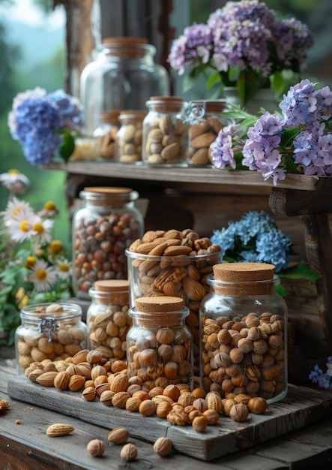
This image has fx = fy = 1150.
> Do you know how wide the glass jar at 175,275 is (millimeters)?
Roughly 131mm
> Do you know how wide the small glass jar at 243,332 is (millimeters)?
Roughly 107mm
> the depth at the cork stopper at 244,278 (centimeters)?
Roughly 145.3cm
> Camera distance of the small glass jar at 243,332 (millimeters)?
Roughly 1442mm
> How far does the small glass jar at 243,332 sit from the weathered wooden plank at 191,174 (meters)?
Roughly 0.306m
